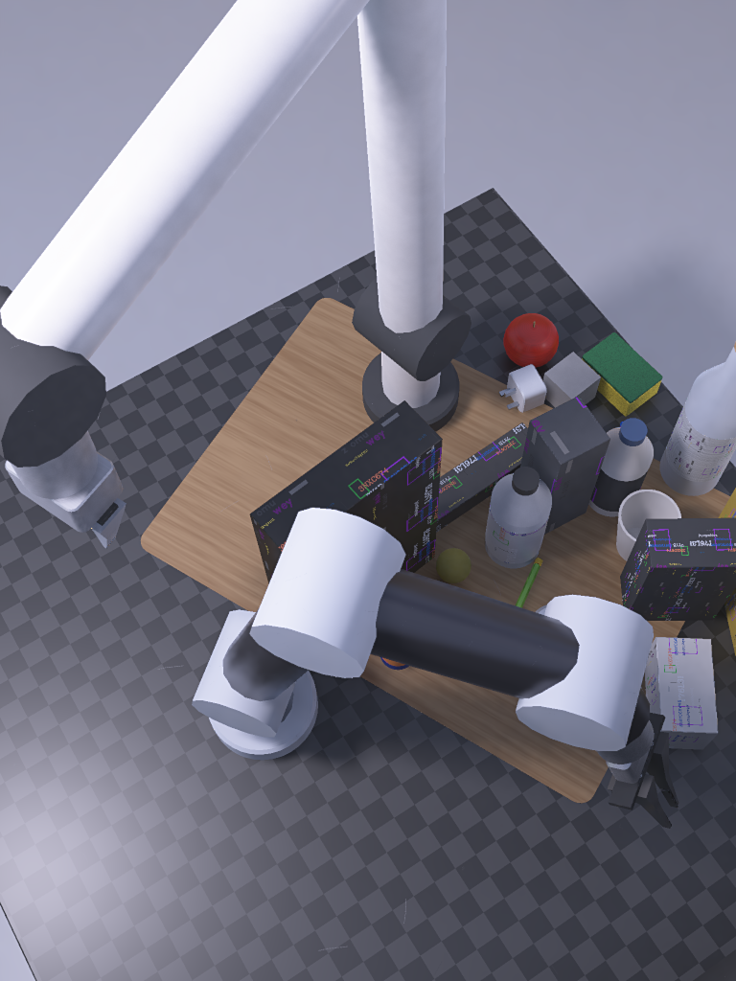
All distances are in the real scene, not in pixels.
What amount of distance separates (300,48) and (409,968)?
928 millimetres

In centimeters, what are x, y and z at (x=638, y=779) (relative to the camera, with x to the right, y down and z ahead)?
(25.3, 27.0, 111.2)

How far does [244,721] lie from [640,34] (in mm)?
2065

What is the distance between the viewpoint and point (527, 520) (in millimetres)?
1345

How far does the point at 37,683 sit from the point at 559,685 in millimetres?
698

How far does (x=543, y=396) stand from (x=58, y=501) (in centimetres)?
72.2

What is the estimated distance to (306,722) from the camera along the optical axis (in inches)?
53.15

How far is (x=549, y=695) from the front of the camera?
991 millimetres

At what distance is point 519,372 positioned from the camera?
153.2 centimetres

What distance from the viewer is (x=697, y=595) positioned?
1.350 metres

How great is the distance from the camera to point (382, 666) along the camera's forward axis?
1.412 m

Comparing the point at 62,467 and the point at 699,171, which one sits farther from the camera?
the point at 699,171

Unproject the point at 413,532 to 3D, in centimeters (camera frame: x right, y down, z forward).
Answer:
(5.1, 4.7, 134.6)

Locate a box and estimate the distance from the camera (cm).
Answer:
(680,569), 128.0 cm

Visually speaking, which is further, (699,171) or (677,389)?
(699,171)

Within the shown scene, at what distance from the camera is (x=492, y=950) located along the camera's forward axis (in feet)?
4.176

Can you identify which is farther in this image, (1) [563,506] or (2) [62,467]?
(1) [563,506]

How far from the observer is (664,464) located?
149.2 centimetres
